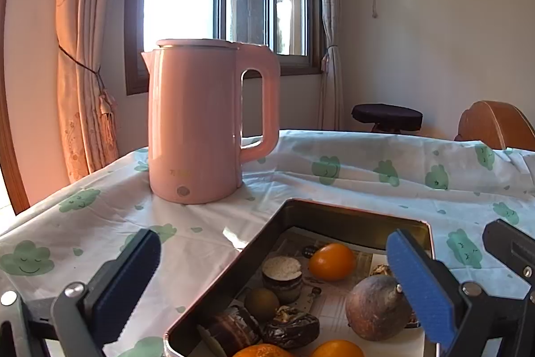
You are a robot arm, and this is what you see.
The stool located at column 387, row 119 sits 76.9 inches from the camera.
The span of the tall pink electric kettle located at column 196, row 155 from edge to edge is 7.2 inches.
